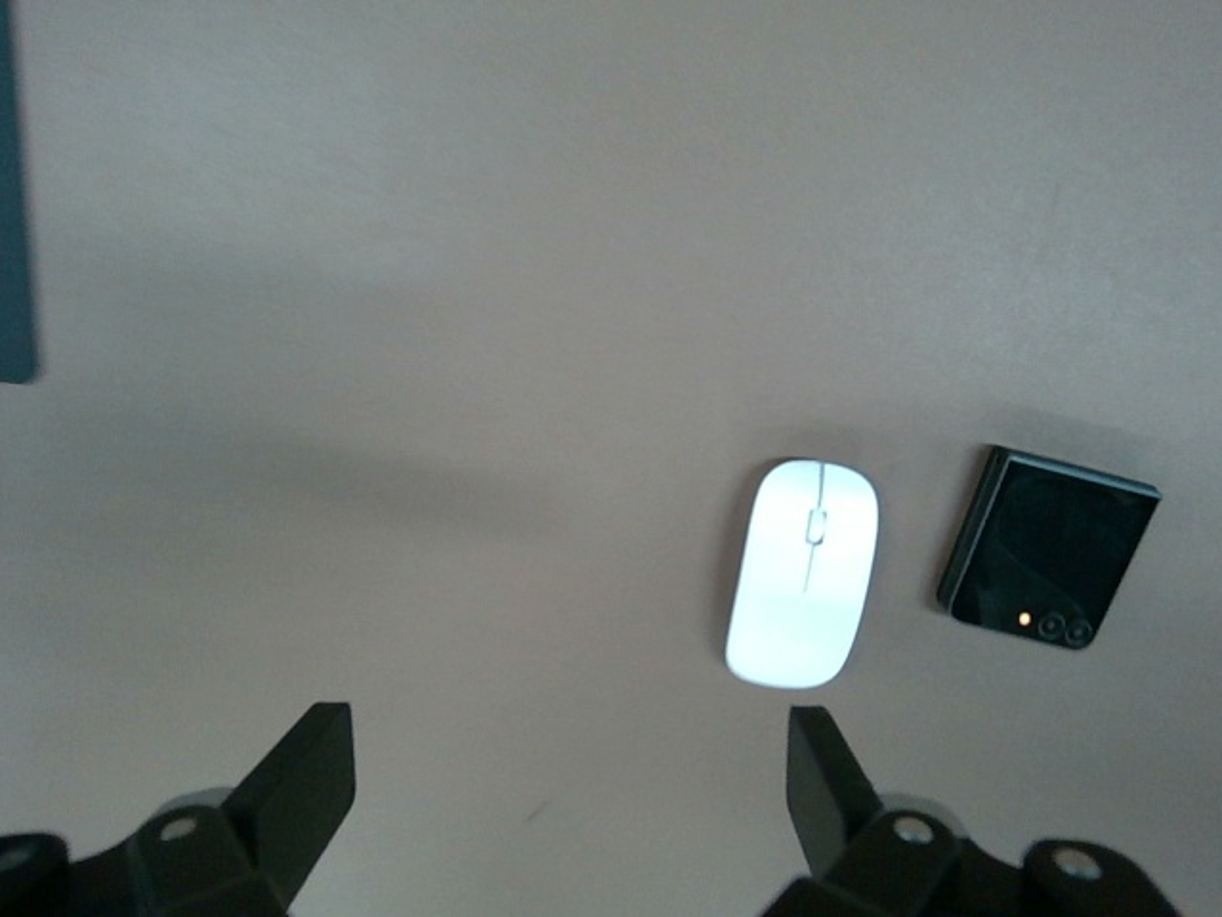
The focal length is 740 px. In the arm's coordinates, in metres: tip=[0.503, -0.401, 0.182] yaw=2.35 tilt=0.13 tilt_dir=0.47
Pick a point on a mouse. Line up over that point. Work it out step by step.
Mouse: at (812, 530)
Going straight down, the gripper lands at: (610, 514)
Offset right in the picture ≈ 0.090 m
Offset up in the picture ≈ -0.002 m
Picture right, in the arm's axes = (cos(yaw), sin(yaw)) = (cos(2.35), sin(2.35)) = (-0.703, 0.711)
Picture up, in the arm's axes = (-sin(yaw), cos(yaw)) = (-0.711, -0.703)
Move = offset right · picture right + offset up · picture up = 0.090 · (-0.703, 0.711) + (-0.002) · (-0.711, -0.703) = (-0.062, 0.065) m
Goal = tip + move = (0.503, -0.401) + (-0.062, 0.065) = (0.441, -0.336) m
Length of the move = √((-0.062)² + 0.065²) = 0.090 m
Lined up before the move (within 0.02 m)? 0.090 ≥ 0.02, so no
